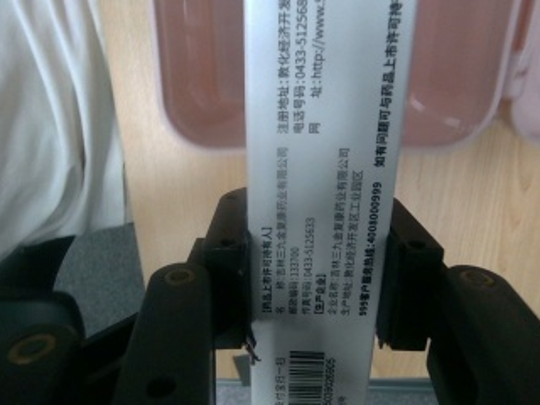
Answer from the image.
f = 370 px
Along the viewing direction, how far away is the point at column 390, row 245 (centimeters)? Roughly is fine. 8 cm
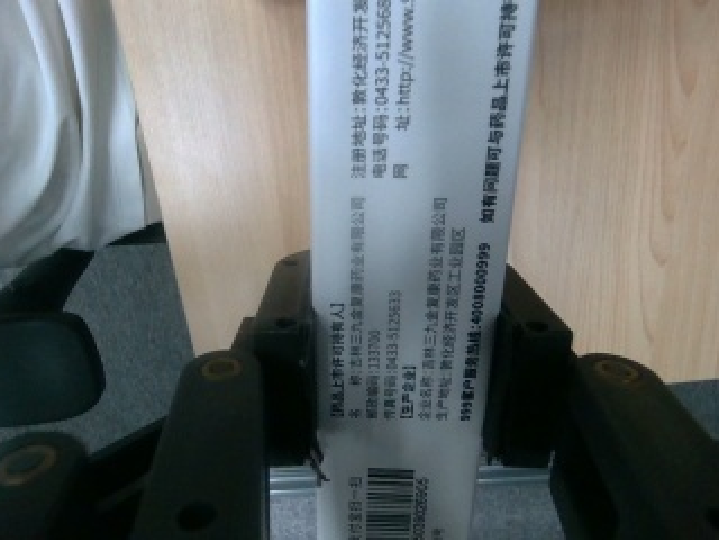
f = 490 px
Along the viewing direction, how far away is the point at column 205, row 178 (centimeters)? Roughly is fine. 32 cm
